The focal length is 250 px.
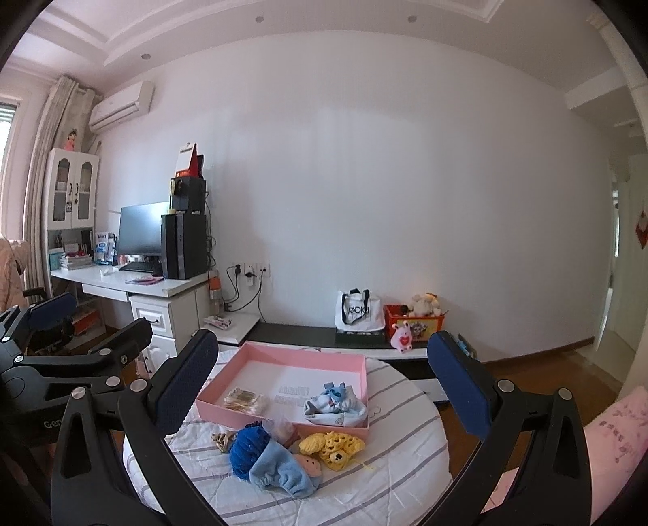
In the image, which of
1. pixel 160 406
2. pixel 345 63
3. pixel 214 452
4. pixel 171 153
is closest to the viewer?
pixel 160 406

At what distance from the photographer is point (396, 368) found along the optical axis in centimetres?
124.3

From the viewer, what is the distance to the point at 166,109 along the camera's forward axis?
154.5cm

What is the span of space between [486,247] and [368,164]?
1.008 meters

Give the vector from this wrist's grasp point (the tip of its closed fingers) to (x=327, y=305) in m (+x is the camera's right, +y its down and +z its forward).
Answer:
(0.042, 0.253, 1.488)

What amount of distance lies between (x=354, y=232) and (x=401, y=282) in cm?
44.4

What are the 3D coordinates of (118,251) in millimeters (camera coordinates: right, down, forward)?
(-1680, -82, 1578)

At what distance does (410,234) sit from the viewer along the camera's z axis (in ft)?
4.982

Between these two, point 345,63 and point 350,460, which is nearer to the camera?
point 350,460

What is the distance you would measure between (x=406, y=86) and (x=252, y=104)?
110.4 cm

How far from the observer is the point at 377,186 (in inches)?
58.95

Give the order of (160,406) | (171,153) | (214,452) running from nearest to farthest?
(160,406) < (214,452) < (171,153)

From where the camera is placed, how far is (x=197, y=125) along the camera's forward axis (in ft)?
5.057

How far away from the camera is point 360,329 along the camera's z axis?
1442 millimetres

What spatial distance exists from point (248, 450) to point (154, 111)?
8.088 ft

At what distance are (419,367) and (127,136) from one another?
299.7 cm

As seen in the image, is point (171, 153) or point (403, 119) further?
point (171, 153)

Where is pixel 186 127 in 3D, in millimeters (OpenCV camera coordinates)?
(-1057, -1047, 1551)

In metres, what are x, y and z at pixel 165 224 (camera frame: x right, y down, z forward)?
(-0.921, -0.216, 1.263)

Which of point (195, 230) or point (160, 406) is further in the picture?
point (195, 230)

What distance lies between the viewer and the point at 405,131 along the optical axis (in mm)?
1433

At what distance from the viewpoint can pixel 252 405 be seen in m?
0.380

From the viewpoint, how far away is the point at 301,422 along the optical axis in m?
0.381

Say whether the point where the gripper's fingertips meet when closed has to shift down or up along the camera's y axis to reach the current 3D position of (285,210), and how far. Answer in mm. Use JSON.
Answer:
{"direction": "up", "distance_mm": 360}

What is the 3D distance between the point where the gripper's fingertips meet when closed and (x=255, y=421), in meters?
0.307

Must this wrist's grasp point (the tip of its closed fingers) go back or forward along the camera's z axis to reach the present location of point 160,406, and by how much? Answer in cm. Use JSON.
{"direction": "back", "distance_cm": 7.5}

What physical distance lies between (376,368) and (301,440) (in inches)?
12.03
